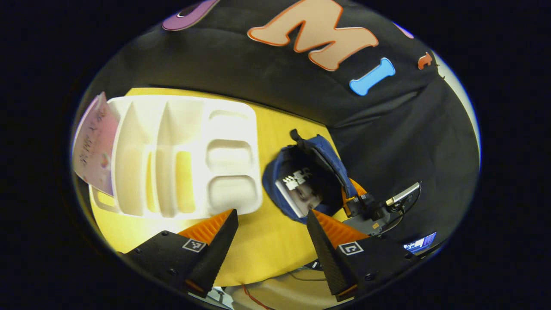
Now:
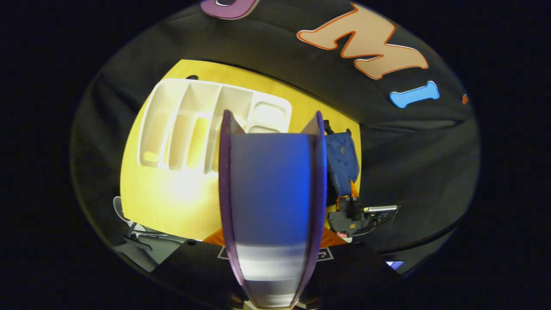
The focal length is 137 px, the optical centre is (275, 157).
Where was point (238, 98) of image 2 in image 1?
[188, 114]
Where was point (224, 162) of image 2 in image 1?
moved
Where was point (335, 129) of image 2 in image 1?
[305, 136]
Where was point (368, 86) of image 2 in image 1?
[327, 81]
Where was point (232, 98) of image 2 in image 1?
[182, 115]
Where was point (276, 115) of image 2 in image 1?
[236, 124]
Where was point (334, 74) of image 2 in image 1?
[289, 75]
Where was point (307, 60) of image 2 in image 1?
[258, 64]
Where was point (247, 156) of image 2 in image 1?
moved
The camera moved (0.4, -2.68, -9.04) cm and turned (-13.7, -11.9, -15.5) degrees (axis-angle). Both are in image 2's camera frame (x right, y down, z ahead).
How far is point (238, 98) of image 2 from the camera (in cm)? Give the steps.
Same point in image 1: (188, 114)
Lens distortion: too large to triangulate
Estimated depth ≈ 31.8 cm
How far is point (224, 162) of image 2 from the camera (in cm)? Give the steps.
Same point in image 1: it moved, so can't triangulate
Estimated depth ≈ 6.8 cm
